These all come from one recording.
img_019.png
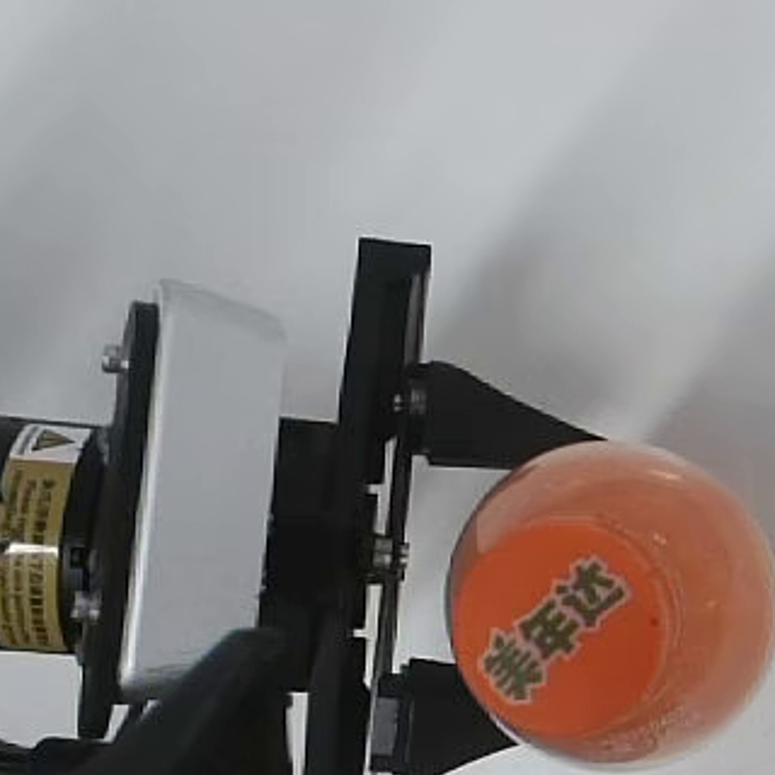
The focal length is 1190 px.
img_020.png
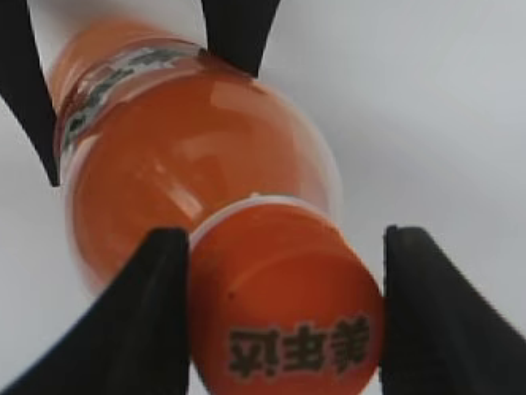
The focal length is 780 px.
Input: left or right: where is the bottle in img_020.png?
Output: left
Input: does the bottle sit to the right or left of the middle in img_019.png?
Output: right
